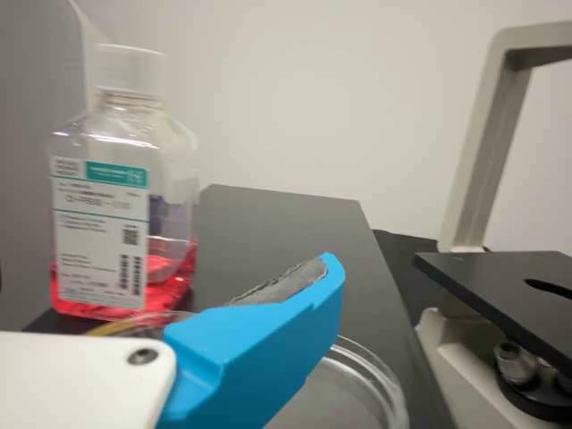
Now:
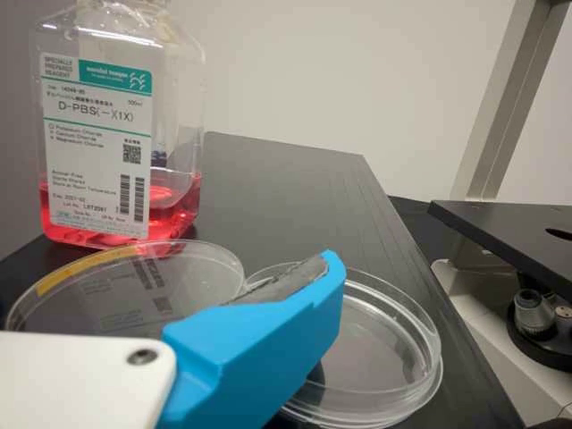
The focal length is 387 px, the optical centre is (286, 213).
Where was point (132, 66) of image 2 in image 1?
[131, 165]
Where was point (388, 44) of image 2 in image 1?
[381, 89]
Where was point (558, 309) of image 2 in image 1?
[539, 359]
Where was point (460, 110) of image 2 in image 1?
[456, 147]
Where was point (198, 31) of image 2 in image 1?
[202, 85]
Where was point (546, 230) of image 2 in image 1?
[525, 281]
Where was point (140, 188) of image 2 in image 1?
[137, 265]
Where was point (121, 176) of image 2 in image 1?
[120, 256]
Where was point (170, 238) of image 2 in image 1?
[164, 309]
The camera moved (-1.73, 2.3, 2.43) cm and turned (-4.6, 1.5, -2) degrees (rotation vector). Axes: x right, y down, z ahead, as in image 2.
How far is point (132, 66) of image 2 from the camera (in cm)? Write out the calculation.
Same point in image 1: (131, 165)
Lens distortion: small
Corrected for the turn = (131, 165) rotated by (4.6, -1.5, 2) degrees = (119, 127)
Parallax in y = 127 − 66 = 61 px
Pixels from centre = 127 − 213 = -86 px
Depth = (focal length × move down − pixels from centre × move ahead) ÷ parallax = (387 × 2.3 − (-86) × 2.43) ÷ 61 = (890.1 − (-208.98)) ÷ 61 = 1099.08 ÷ 61 = 18.0 cm
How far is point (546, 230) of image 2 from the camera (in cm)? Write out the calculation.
Same point in image 1: (525, 281)
Lens distortion: small
Corrected for the turn = (525, 281) rotated by (4.6, -1.5, 2) degrees = (507, 256)
Parallax in x = 507 − 546 = -39 px
Pixels from centre = 507 − 286 = 221 px
Depth = (focal length × move right − pixels from centre × move ahead) ÷ parallax = (387 × (-1.73) − 221 × 2.43) ÷ (-39) = (-669.51 − 537.03) ÷ (-39) = -1206.54 ÷ (-39) = 30.9 cm
